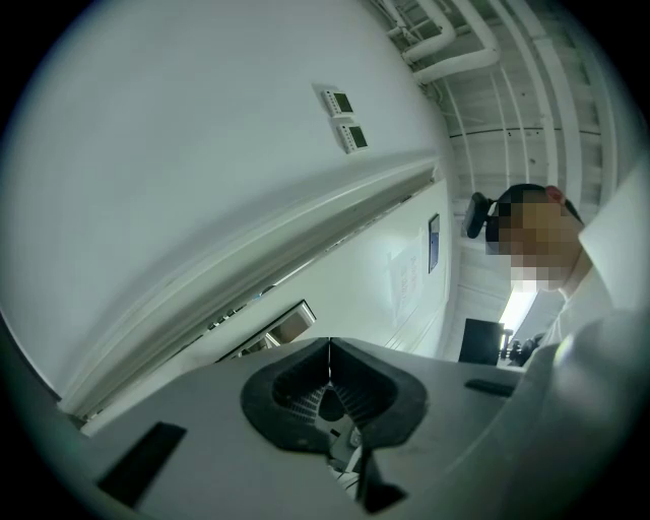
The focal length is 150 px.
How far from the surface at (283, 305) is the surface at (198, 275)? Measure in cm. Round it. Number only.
19
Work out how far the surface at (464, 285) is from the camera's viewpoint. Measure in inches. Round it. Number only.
55
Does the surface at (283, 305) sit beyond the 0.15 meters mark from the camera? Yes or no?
yes
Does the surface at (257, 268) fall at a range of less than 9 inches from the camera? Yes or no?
no
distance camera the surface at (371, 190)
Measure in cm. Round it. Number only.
45
